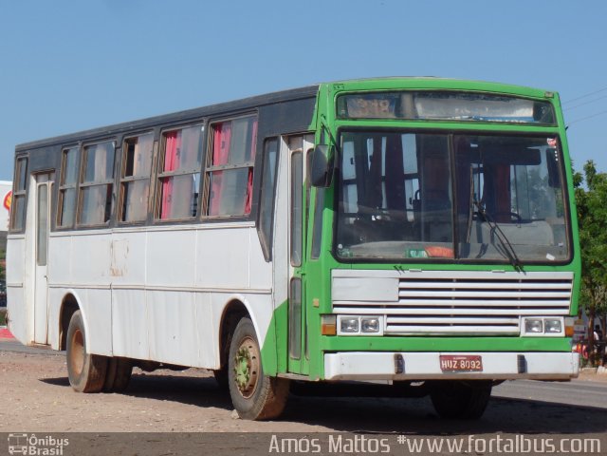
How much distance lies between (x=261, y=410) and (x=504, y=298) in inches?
104

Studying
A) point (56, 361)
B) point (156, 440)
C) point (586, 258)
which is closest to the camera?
point (156, 440)

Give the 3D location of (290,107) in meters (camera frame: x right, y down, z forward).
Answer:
(-0.12, -1.15, 12.86)

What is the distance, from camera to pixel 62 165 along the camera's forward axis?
60.9 feet

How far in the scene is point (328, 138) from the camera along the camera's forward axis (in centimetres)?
1196

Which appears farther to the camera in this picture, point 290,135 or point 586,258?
point 586,258

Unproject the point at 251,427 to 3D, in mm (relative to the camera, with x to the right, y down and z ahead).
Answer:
(-484, 1870, 12547)

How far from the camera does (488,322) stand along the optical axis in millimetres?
12031

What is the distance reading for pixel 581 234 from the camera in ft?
136

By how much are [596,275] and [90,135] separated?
24.8 m

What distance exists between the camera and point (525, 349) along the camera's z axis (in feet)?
39.8

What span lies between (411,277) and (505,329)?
40.7 inches

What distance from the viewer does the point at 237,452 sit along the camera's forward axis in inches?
420

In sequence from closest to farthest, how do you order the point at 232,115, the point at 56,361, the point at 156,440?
the point at 156,440
the point at 232,115
the point at 56,361

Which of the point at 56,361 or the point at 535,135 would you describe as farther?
the point at 56,361

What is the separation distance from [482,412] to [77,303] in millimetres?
6389

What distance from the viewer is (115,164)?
55.9 feet

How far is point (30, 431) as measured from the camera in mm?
12195

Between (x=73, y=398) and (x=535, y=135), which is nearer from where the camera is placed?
(x=535, y=135)

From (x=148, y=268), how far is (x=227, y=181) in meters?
2.20

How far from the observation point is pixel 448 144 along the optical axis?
12.3 meters

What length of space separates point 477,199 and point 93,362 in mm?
7023

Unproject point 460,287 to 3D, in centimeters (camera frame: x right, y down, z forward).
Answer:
(140, 53, 1195)
